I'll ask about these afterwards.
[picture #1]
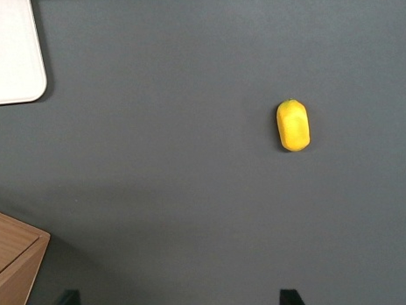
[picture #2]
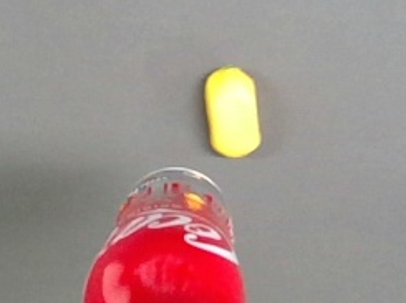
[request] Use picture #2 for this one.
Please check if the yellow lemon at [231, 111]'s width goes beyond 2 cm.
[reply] Yes
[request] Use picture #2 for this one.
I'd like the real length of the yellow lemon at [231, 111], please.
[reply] 8.2 cm
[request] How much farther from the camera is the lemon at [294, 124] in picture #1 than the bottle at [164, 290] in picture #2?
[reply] 34.9 cm
